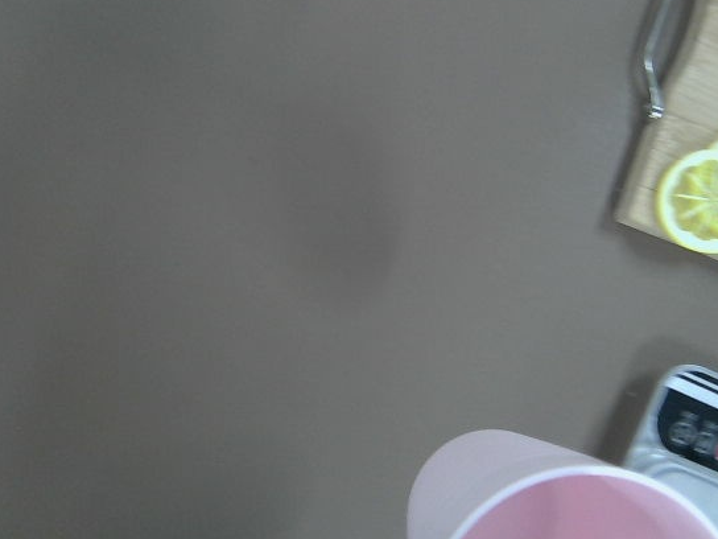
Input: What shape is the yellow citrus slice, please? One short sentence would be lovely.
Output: The citrus slice is round, though it is cut off by the edge of the photo.
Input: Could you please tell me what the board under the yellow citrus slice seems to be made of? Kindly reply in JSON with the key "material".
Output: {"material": "wood"}
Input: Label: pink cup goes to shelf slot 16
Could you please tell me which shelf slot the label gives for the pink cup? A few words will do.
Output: Shelf slot 16
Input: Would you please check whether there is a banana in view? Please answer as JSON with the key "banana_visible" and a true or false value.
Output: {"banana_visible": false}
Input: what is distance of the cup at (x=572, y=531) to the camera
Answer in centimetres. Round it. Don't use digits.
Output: Twenty-two centimetres.
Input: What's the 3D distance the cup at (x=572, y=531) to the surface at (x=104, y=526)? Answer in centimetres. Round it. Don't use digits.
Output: Twenty-four centimetres.
